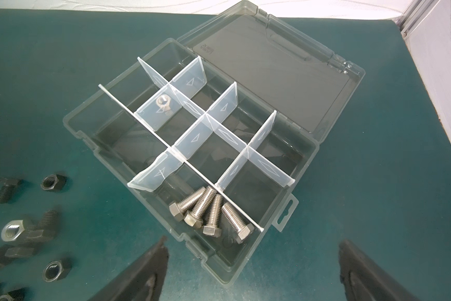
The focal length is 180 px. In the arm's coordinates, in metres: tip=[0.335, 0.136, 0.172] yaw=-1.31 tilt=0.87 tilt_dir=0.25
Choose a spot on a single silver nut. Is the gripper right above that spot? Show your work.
Single silver nut: at (163, 101)
Where the gripper would land: (249, 239)
Error right in the image ≈ -0.133 m
Error up in the image ≈ 0.183 m
Image right, in the arm's axes = (cos(yaw), sin(yaw)) = (cos(-1.31), sin(-1.31)) = (0.258, -0.966)
Image up, in the arm's axes = (-sin(yaw), cos(yaw)) = (0.966, 0.258)
Move = error right · image right + error up · image up = -0.133 · (0.258, -0.966) + 0.183 · (0.966, 0.258) = (0.142, 0.176) m
Goal = tip + move = (0.335, 0.136) + (0.142, 0.176) = (0.477, 0.312) m
Distance to move = √(0.142² + 0.176²) = 0.226 m
Lined up (within 0.02 m)? 0.226 ≥ 0.02, so no
